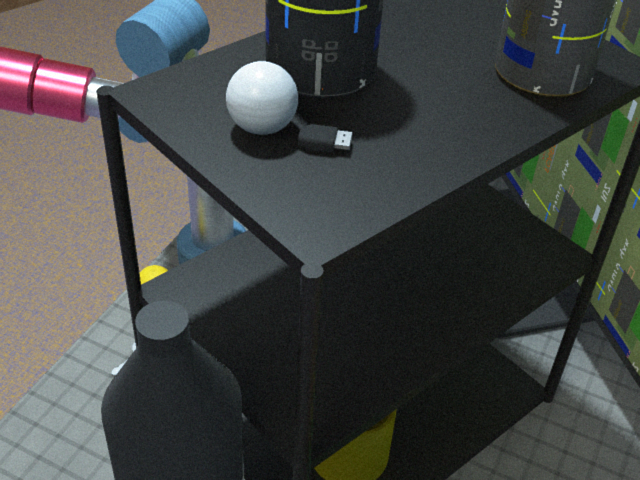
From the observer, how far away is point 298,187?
490 mm

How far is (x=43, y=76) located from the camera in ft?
3.300

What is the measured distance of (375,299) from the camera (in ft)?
2.224

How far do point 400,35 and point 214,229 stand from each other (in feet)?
1.200

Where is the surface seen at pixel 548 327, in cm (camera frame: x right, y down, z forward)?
(24.1, 9.2, 91.7)

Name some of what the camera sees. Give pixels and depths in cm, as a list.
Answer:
- plug (323, 138): 50.9 cm

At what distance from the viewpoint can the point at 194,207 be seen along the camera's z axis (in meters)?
0.900

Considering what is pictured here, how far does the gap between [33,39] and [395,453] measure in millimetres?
2695

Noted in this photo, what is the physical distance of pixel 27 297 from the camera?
2175 millimetres

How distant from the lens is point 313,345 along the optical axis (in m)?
0.474

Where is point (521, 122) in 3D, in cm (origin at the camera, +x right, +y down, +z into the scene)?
(12.7, -7.4, 54.6)

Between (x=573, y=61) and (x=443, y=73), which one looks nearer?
(x=573, y=61)

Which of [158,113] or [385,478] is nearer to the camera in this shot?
[158,113]

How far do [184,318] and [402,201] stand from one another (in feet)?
0.463

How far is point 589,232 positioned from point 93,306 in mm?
1582

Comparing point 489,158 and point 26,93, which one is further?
point 26,93

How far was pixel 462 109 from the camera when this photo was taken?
0.554 metres

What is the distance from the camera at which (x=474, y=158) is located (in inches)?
20.34
